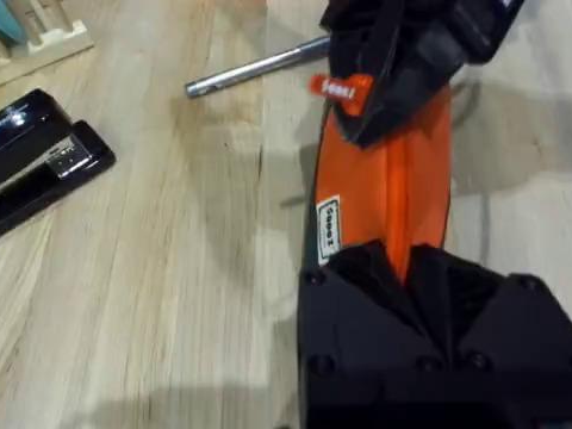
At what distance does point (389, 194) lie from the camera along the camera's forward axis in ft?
0.67

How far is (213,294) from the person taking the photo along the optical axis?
27.2cm

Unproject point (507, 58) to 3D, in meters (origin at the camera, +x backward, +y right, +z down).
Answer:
(-0.369, 0.188, -0.132)

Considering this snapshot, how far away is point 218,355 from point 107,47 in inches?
10.63

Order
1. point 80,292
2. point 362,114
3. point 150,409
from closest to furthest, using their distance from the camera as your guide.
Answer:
point 362,114, point 150,409, point 80,292

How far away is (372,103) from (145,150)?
188mm

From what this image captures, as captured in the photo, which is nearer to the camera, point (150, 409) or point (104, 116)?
point (150, 409)

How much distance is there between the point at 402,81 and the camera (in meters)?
0.18

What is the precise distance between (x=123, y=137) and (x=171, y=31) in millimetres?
113

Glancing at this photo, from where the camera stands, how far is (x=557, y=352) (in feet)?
0.34

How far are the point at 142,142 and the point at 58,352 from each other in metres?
0.15

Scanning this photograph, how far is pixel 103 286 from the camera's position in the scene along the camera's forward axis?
0.897ft

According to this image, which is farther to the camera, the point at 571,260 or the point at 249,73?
the point at 249,73

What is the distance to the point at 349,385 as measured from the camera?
0.321ft

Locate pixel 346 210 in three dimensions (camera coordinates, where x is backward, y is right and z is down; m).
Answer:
(-0.221, 0.031, -0.002)

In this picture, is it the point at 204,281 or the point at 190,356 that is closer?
the point at 190,356

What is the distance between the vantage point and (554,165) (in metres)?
0.32

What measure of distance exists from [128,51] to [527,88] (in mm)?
330

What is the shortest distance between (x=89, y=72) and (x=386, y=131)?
0.856 feet

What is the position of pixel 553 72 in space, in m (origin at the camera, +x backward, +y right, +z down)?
(-0.364, 0.224, -0.119)

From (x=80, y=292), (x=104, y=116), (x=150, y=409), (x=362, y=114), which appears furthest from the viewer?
(x=104, y=116)

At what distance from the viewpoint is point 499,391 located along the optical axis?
9.2cm

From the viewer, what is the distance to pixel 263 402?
24.6 centimetres
